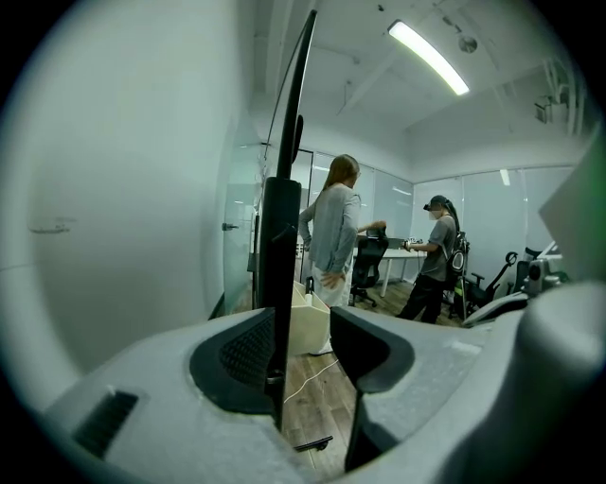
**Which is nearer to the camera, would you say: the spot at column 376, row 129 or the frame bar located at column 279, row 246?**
The frame bar located at column 279, row 246 is closest.

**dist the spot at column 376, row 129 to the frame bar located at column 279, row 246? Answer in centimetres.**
Roughly 362.5 centimetres.

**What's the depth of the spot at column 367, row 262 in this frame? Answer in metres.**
Its depth is about 1.814 metres.

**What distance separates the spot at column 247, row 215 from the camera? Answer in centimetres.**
Around 179.1 centimetres.

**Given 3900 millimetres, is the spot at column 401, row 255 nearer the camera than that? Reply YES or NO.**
YES

